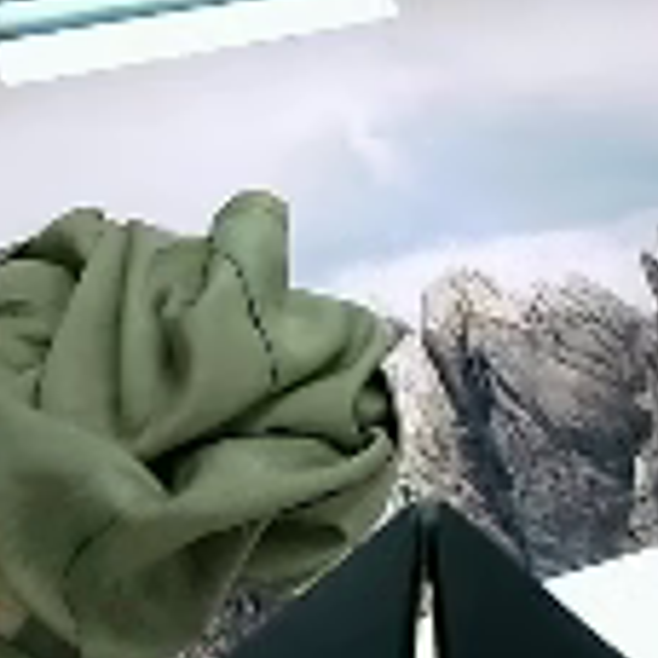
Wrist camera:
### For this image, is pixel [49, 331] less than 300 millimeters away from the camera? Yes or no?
no

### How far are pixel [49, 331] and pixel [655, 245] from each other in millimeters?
393 millimeters

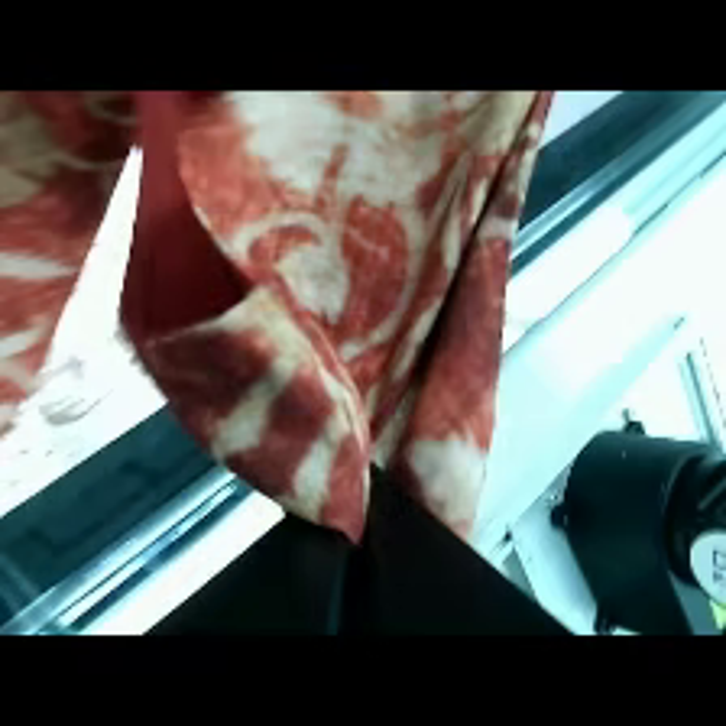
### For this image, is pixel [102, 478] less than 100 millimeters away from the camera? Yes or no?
no

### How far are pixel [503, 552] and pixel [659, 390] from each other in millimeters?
182 millimeters

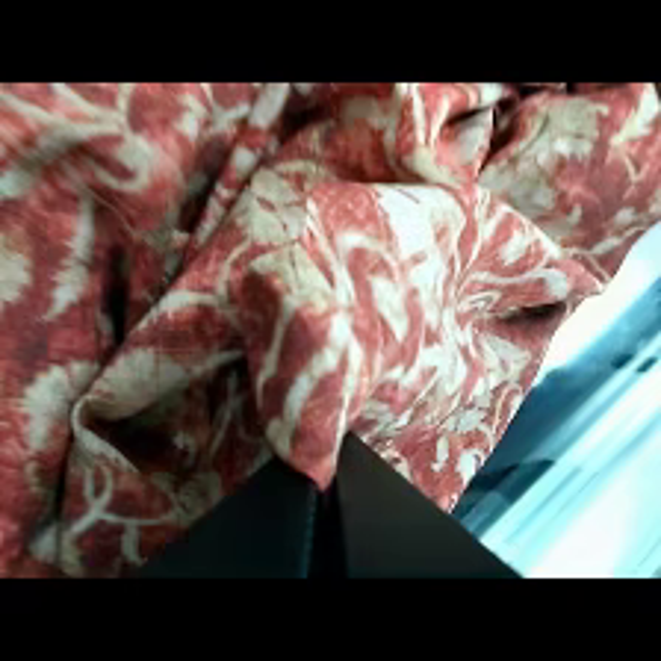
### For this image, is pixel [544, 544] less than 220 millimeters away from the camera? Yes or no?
no

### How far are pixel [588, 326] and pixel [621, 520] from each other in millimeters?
165 millimeters

